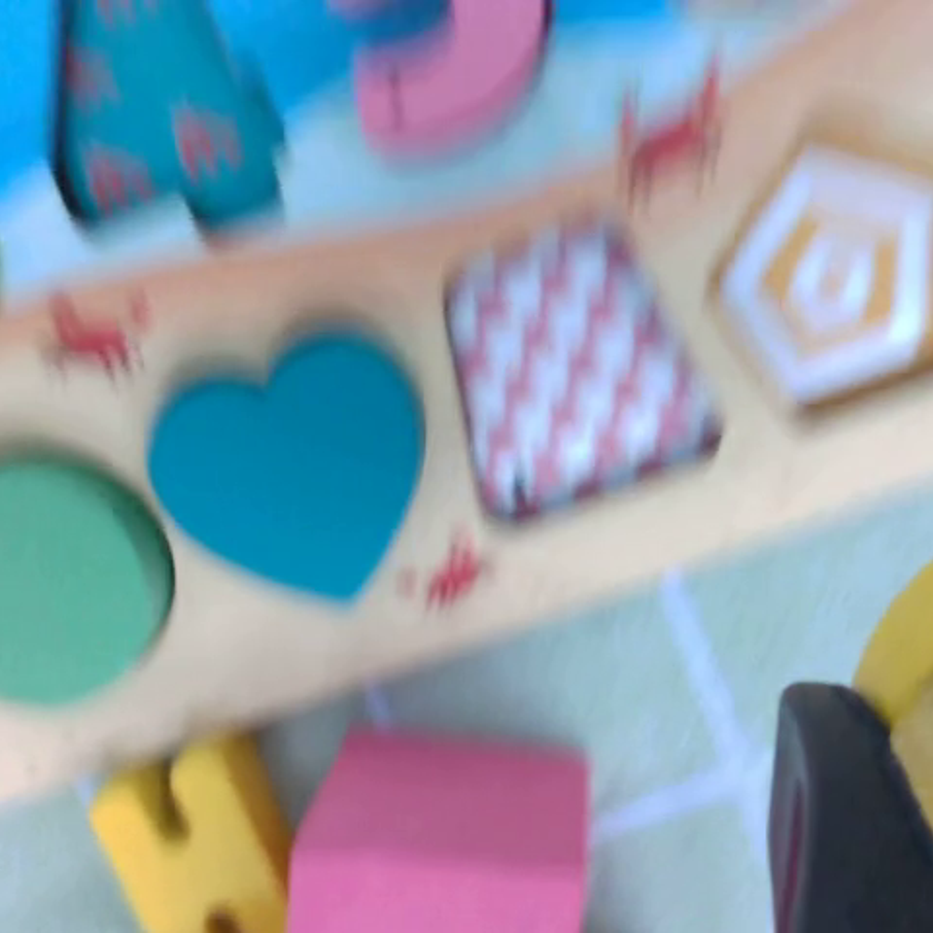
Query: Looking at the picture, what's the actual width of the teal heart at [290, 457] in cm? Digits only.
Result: 3.4
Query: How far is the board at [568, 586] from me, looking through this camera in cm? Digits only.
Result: 16.7
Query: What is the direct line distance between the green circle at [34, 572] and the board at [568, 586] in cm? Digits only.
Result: 7.3
